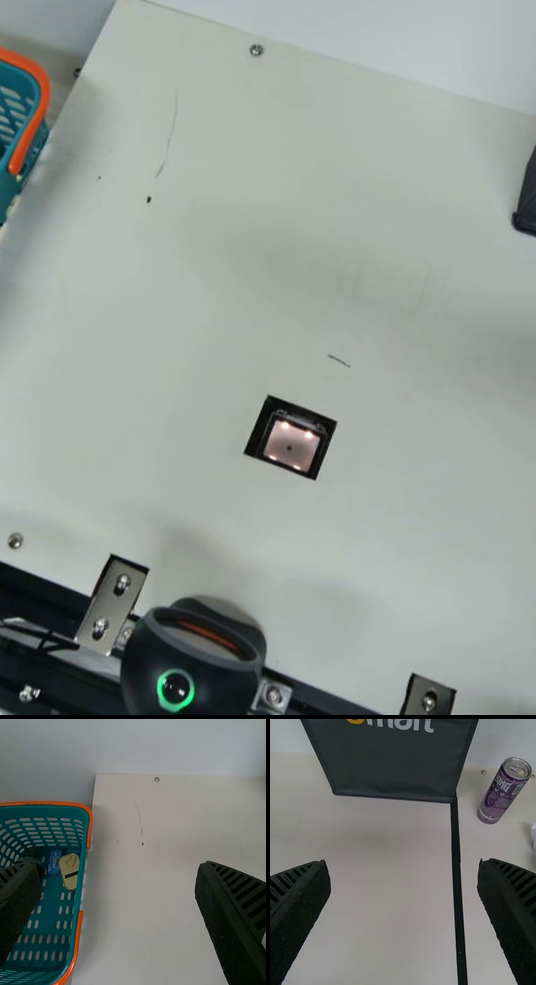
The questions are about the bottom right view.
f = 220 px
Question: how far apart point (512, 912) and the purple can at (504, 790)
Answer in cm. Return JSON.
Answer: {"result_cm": 38.9}

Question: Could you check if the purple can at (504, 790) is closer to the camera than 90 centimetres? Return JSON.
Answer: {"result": true}

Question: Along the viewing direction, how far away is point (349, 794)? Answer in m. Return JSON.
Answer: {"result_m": 0.533}

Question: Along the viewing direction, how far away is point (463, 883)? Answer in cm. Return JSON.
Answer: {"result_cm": 44.9}

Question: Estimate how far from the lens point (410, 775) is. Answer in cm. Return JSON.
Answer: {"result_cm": 46.9}

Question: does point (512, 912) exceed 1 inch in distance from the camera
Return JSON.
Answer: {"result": true}

